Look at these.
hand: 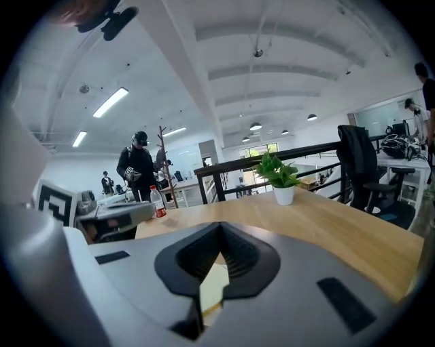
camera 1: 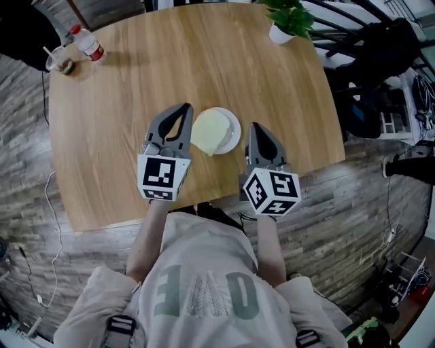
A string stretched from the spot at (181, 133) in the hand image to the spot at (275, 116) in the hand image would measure 5.50m.
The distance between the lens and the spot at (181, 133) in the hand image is 5.25m.
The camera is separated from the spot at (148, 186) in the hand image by 1.34m.
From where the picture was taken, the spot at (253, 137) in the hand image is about 6.53m away.
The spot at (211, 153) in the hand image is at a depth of 5.54m.
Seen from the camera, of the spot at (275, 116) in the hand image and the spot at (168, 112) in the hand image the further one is the spot at (275, 116) in the hand image.
